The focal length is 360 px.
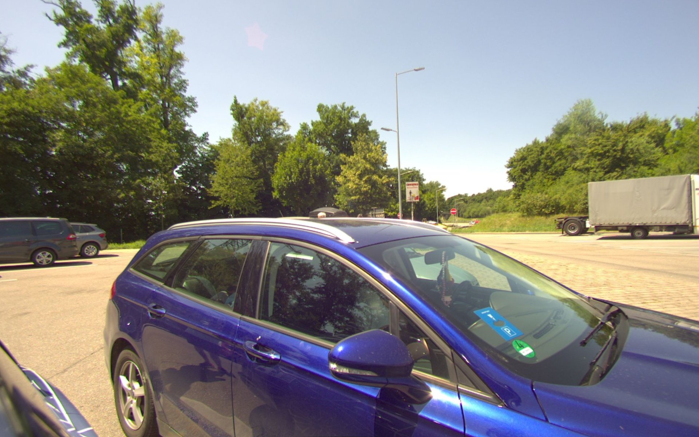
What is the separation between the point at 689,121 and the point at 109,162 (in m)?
51.7

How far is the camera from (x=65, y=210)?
25323 millimetres

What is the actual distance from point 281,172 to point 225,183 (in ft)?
17.5

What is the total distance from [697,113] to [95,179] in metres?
54.4

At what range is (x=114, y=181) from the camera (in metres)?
25.9

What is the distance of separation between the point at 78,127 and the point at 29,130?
3.01m

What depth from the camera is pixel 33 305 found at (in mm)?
6626

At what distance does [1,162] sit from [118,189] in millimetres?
5929

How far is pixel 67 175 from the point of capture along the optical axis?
23.8 metres

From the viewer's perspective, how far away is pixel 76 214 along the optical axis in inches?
1019

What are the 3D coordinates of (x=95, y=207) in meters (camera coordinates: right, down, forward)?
(-19.03, -0.83, 26.98)

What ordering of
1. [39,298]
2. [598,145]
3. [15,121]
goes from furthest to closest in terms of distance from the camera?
1. [598,145]
2. [15,121]
3. [39,298]

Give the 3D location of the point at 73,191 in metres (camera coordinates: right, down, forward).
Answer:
(-17.79, -1.72, 23.18)

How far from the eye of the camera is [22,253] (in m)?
12.1

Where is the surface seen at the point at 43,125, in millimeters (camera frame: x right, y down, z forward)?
(-21450, -6370, 25171)

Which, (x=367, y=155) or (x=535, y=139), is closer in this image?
(x=367, y=155)

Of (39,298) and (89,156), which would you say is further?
(89,156)

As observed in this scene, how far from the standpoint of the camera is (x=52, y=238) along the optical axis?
12681 mm

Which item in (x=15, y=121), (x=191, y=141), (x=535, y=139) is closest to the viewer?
(x=15, y=121)

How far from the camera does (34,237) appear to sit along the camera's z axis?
12390 mm

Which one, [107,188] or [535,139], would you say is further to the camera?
[535,139]

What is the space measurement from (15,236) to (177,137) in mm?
25470

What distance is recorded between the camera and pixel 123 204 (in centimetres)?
2842
